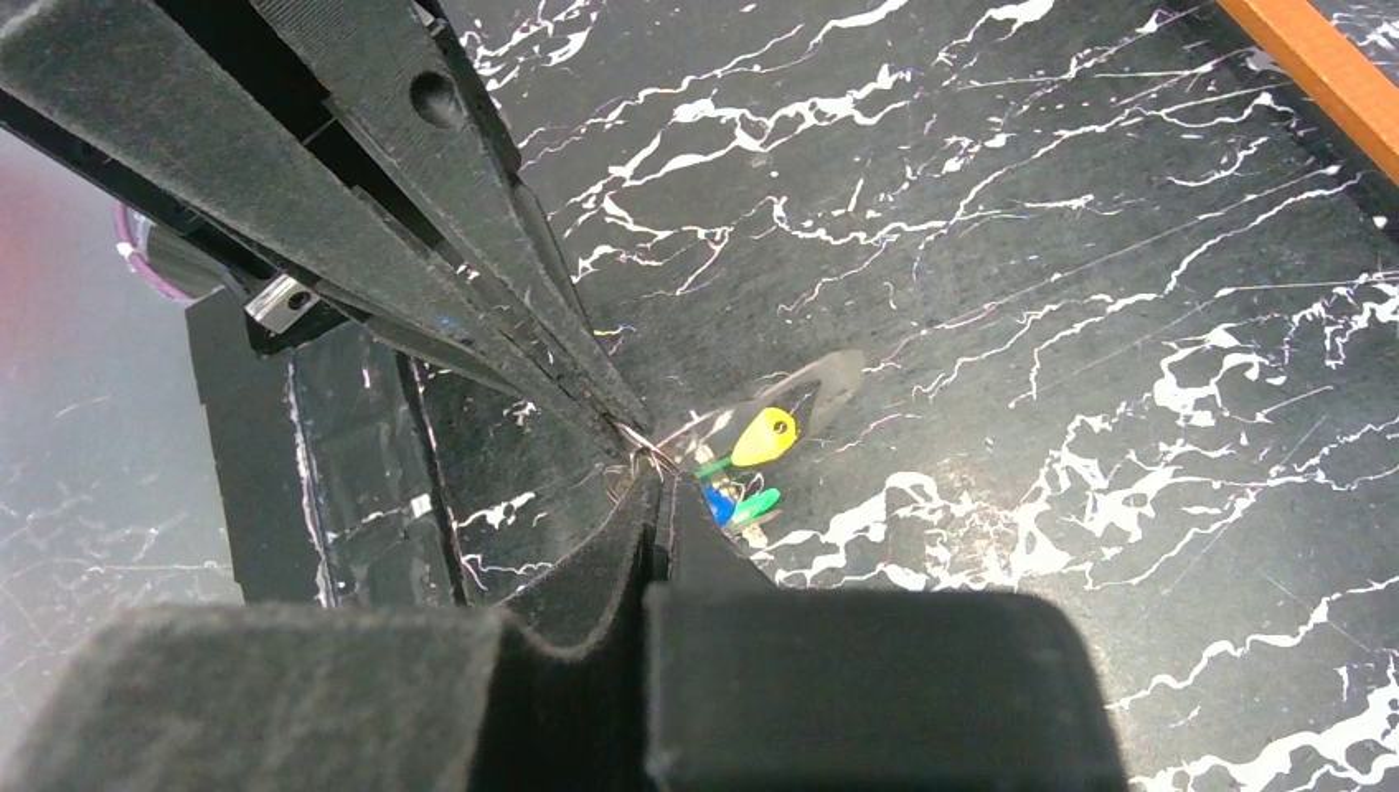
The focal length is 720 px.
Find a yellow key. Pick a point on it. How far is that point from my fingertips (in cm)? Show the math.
Where the fingertips would meet: pixel (662, 488), depth ≈ 14.9 cm
Yellow key: pixel (769, 436), depth ≈ 31.7 cm
Ahead = object depth − fingertip depth = 31.7 − 14.9 = 16.8 cm
Right of the fingertips ≈ 3.8 cm
Down from the fingertips ≈ -0.3 cm
Straight-line distance = √(ahead² + right² + down²) = √(16.8² + 3.8² + (-0.3)²) = 17.2 cm
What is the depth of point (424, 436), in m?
0.364
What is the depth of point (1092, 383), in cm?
29.0
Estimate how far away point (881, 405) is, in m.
0.309
